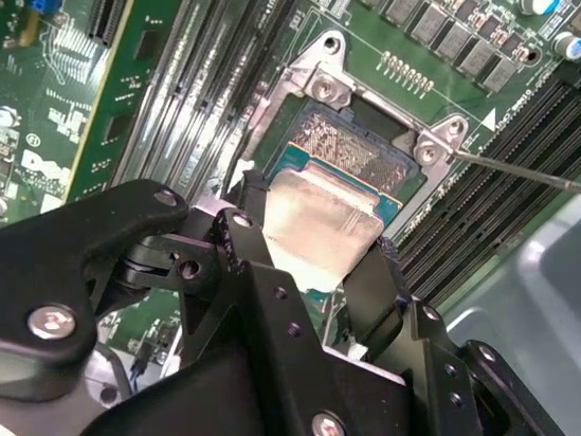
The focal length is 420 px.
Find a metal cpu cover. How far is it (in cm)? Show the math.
Location: (322, 223)
Opposite edges: (270, 188), (358, 259)
Span in the image = √((358 - 270)² + (259 - 188)²) = 113 px
True span ≈ 4.0 cm
Distance from the camera = focal length · true span / span in the image = 420 · 4.0 / 113 = 14.9 cm
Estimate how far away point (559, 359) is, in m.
0.152
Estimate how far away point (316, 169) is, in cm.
14.2
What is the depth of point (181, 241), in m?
0.100
